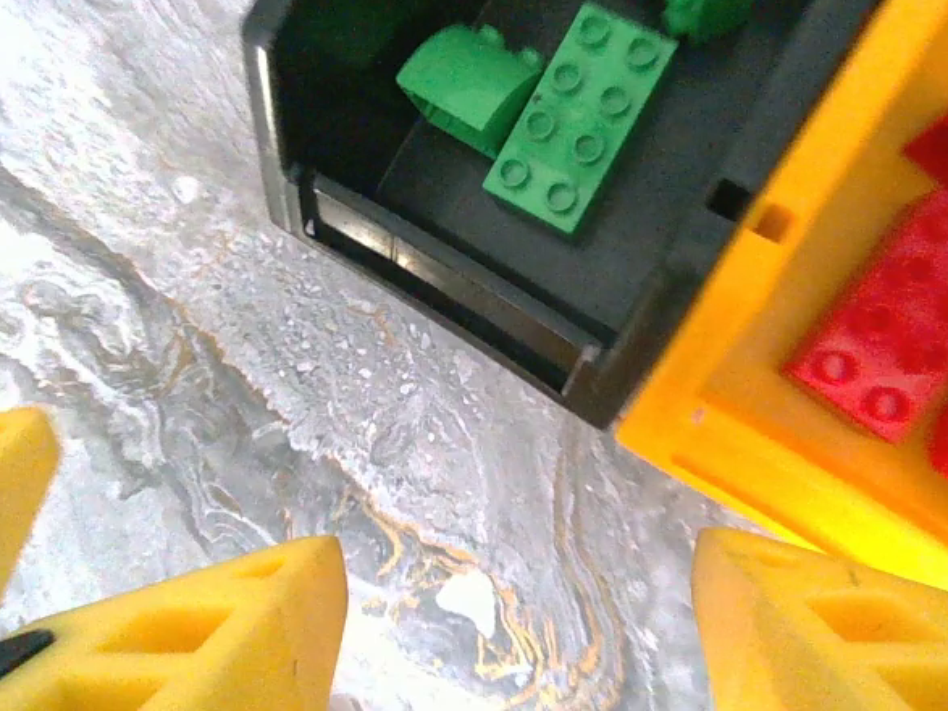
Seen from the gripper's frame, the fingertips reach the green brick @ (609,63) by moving 2.8 cm right, 6.2 cm up and 13.1 cm forward.
